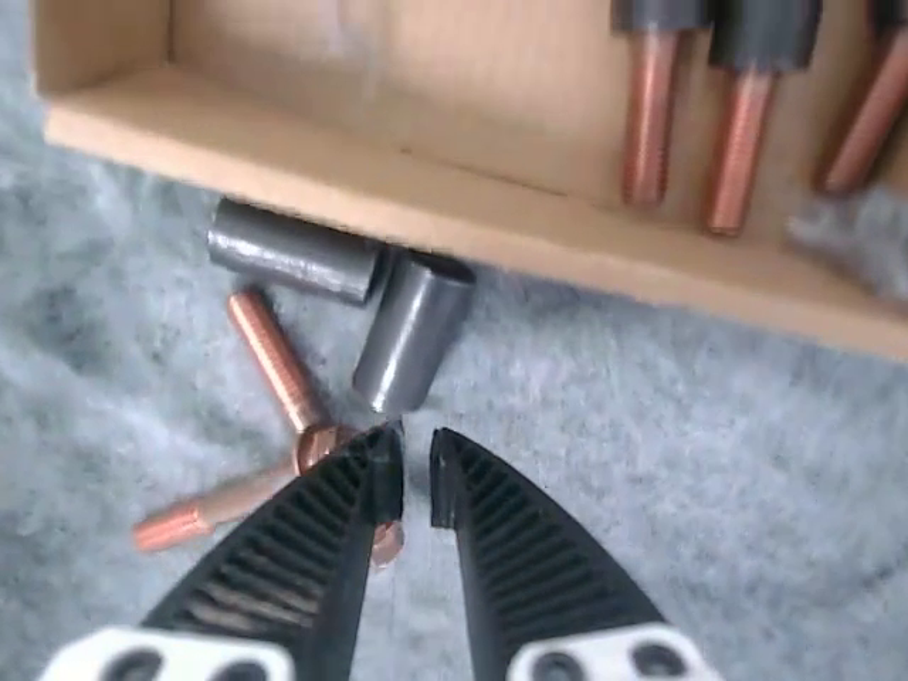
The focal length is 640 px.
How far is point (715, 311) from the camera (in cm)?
10.8
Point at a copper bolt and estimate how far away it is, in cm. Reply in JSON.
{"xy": [752, 91], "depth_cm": 12.2}
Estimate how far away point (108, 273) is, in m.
0.149
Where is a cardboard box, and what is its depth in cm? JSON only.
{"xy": [456, 128], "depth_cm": 13.5}
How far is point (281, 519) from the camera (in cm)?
9.8
